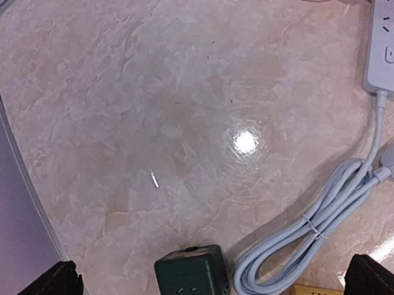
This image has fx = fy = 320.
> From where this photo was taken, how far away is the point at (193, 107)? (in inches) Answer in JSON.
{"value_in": 13.7}
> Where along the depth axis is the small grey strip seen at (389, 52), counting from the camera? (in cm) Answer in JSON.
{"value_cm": 27.5}
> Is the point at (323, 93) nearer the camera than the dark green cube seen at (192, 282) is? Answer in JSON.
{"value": false}
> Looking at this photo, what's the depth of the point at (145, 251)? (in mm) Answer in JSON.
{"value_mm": 341}
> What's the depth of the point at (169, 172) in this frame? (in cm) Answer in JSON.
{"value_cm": 34.5}
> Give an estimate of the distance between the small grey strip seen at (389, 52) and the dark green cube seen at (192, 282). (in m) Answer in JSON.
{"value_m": 0.292}
